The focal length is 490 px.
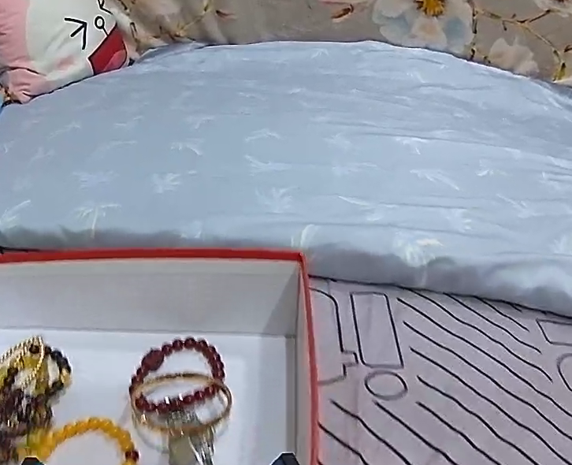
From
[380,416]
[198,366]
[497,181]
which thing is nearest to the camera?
[380,416]

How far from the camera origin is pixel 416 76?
90.5 centimetres

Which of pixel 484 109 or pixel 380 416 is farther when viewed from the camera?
pixel 484 109

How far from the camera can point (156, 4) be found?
3.364 feet

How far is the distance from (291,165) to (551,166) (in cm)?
36.4

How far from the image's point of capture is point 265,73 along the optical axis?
871 mm

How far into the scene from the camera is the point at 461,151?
0.575 m

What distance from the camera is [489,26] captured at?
96.3cm

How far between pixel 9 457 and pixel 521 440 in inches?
11.69

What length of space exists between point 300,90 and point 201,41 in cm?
43.1

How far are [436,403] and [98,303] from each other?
0.227 m

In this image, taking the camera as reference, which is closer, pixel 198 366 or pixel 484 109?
pixel 198 366

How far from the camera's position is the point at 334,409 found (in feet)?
0.878

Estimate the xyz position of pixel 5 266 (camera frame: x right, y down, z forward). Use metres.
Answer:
(-0.186, 0.017, 0.290)

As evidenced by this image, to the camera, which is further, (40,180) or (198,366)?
(40,180)

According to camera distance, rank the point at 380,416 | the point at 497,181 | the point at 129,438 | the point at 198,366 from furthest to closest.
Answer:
the point at 497,181 → the point at 198,366 → the point at 380,416 → the point at 129,438

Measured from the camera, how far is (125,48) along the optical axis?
1.029 metres

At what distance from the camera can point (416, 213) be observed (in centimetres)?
41.3

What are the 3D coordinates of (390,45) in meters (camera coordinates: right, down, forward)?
(0.251, -0.425, 1.035)

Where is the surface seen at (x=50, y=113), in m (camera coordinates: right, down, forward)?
(-0.352, -0.202, 0.691)

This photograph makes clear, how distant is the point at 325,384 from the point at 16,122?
0.633m

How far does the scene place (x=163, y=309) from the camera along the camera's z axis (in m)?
0.309

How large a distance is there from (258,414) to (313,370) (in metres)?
0.071
